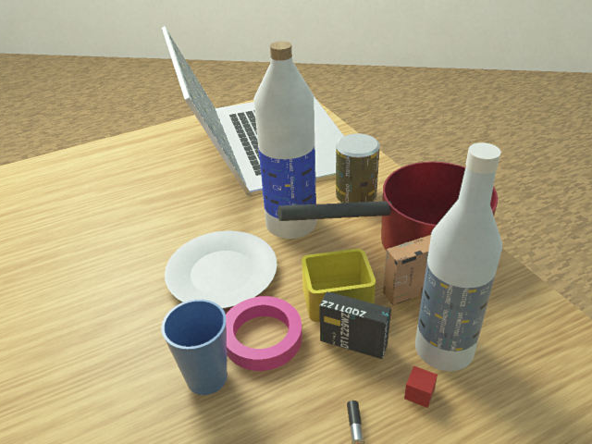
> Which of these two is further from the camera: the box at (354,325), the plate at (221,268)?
The plate.
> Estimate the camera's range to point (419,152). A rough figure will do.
265 centimeters.
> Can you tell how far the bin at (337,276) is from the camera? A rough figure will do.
81 centimeters.
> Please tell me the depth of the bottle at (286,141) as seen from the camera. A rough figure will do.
79 centimeters.
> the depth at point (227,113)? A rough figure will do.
124 centimeters.
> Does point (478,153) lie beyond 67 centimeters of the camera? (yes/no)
No.
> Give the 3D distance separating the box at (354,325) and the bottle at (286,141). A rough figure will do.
28 centimeters.
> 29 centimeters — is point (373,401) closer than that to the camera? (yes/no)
No.
